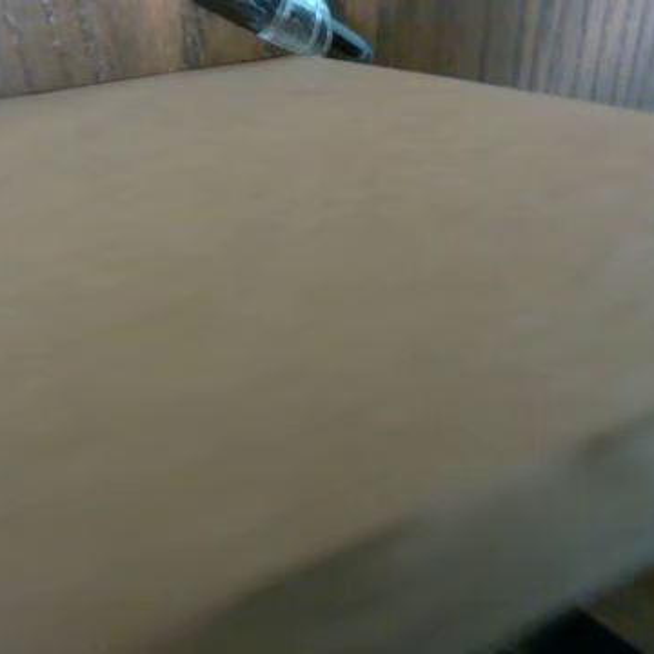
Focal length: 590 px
Are you pointing at the dark grey pen closely enough that the miss is under 4 centimeters? (Y/N)
N
How far forward is the dark grey pen, measured from the fingertips along where the gripper points?
around 4.3 centimeters
